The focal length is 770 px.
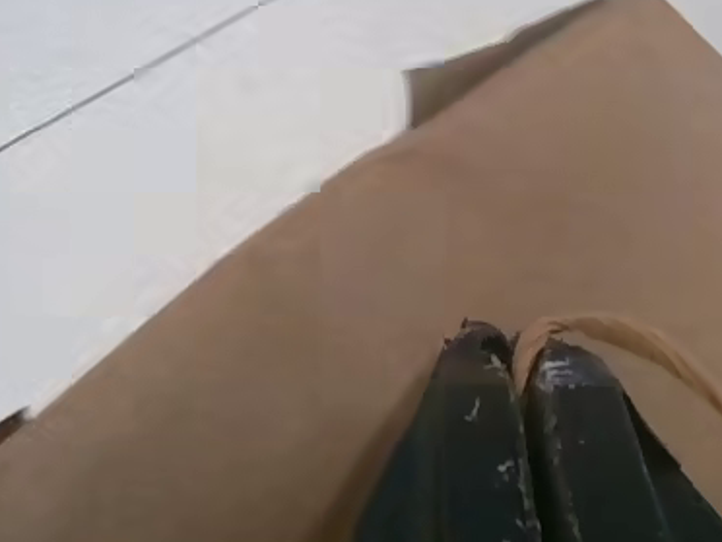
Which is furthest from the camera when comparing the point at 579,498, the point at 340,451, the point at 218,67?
the point at 218,67

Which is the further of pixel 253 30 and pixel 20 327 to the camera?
pixel 253 30

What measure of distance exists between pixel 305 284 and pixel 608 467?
5.7cm

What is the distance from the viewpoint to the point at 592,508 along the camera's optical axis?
0.201 ft

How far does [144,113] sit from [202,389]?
0.209 metres

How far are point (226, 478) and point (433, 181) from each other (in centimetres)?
5.7

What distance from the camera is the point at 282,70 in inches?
12.11

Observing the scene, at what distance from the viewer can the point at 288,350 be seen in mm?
104

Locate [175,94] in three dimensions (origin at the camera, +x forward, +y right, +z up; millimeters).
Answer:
(296, -68, 66)

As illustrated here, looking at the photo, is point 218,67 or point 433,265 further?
point 218,67

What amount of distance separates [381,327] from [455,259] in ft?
0.057

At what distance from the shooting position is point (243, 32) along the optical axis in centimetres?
32.1

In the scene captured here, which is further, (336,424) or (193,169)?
(193,169)

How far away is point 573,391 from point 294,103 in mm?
239

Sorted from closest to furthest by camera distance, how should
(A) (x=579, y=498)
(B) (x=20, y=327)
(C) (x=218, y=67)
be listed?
(A) (x=579, y=498) < (B) (x=20, y=327) < (C) (x=218, y=67)

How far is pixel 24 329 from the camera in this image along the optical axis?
0.231 metres

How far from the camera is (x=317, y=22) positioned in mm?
329

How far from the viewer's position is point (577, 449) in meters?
0.067

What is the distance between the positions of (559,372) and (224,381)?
45 mm

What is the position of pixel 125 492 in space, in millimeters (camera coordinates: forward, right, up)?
(92, -27, -26)

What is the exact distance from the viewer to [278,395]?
0.329ft

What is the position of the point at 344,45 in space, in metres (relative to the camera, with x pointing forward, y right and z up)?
(0.320, -0.006, 0.092)

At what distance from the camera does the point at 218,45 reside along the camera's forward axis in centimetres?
31.5
